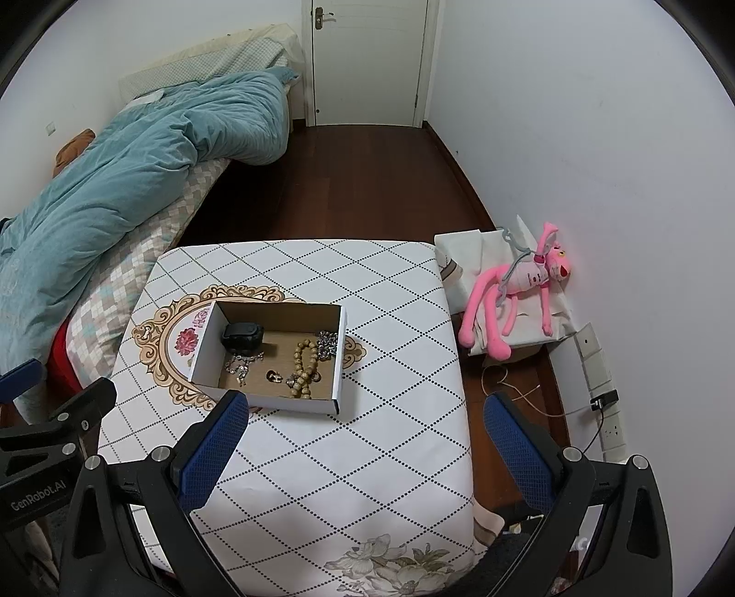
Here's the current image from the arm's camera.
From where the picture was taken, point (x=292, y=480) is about 292 millimeters away.
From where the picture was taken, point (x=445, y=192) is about 1426 millimeters away.
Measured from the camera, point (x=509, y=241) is 860 millimeters away.
